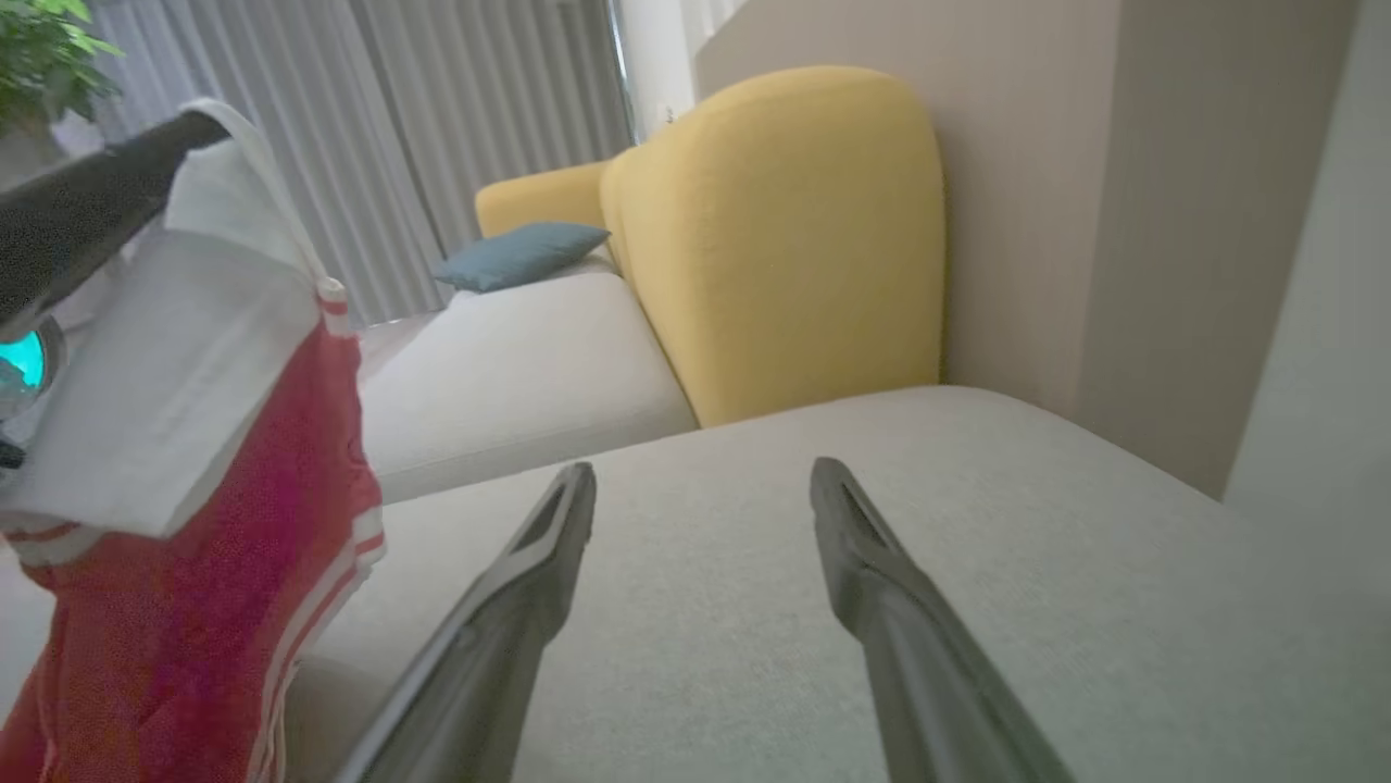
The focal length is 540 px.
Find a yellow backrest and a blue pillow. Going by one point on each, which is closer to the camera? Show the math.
Yellow backrest: at (775, 202), depth ≈ 55.2 cm
Blue pillow: at (504, 262), depth ≈ 164.0 cm
Depths: 55.2 < 164.0
Closer to the camera: yellow backrest
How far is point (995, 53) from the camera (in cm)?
49.3
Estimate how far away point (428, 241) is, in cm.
343.7
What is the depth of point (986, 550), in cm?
31.4
